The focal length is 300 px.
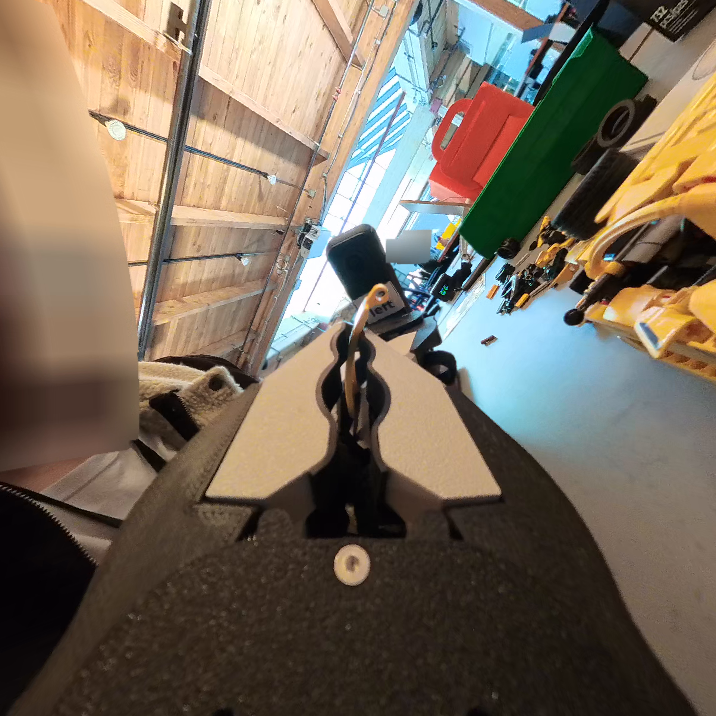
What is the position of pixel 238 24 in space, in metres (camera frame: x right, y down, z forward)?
(-1.086, -3.041, 2.739)

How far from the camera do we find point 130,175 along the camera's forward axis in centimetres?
264.3

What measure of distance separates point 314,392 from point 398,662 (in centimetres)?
6.3

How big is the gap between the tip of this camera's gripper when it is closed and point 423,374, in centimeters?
6.1

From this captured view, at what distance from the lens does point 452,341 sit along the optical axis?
1.853 feet

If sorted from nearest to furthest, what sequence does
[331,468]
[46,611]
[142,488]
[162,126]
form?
[331,468] < [46,611] < [142,488] < [162,126]

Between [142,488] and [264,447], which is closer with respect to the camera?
[264,447]

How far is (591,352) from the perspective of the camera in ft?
0.603

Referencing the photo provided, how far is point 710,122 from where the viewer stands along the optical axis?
0.274 feet

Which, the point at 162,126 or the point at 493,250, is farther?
the point at 162,126

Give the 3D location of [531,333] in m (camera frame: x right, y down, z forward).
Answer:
(0.160, -0.023, 0.276)

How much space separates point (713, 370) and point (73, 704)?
0.180 metres

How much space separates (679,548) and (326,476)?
11.3 cm

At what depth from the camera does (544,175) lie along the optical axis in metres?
0.469

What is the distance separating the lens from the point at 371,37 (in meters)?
4.154

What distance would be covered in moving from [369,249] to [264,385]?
0.180 m

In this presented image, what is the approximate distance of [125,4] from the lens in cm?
196.2

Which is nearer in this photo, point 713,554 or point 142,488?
point 713,554

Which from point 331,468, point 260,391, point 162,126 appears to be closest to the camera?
point 331,468

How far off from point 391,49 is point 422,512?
19.922ft

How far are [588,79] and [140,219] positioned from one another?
10.817 ft

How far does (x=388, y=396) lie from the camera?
0.091 m

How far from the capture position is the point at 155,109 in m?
2.512

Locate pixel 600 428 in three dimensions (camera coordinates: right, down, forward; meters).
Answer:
(0.117, 0.034, 0.145)

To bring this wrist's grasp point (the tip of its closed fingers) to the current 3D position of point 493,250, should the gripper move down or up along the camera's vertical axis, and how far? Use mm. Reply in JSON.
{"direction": "up", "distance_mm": 178}

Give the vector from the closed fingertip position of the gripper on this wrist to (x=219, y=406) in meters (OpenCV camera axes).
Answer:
(-0.148, 0.067, 0.170)

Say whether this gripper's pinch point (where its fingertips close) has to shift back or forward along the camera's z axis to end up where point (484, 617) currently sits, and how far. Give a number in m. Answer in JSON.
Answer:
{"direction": "back", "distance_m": 0.109}
